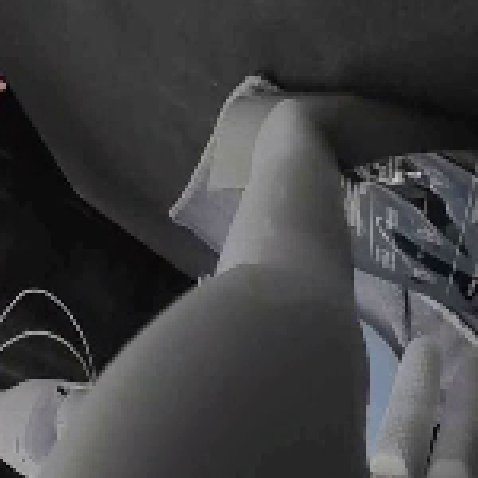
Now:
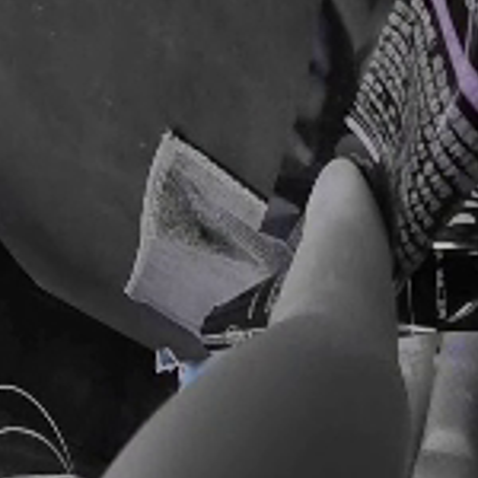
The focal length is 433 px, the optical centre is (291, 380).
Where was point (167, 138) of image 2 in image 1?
[246, 83]
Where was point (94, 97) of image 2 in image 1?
[175, 32]
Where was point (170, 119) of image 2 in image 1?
[249, 67]
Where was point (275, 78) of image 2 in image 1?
[356, 53]
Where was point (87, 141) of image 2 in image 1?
[160, 70]
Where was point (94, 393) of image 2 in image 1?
[120, 307]
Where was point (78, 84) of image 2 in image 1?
[160, 18]
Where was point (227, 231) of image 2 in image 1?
hidden
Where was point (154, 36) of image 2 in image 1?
out of view
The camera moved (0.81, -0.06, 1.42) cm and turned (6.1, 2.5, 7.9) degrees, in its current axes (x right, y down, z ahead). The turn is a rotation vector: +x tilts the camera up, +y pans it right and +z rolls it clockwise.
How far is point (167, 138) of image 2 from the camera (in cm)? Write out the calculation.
Match in image 1: (246, 83)
Lens distortion: too large to triangulate
Depth by eye ≈ 14.6 cm
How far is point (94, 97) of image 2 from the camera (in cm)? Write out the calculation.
Match in image 1: (175, 32)
Lens distortion: too large to triangulate
Depth by eye ≈ 13.8 cm
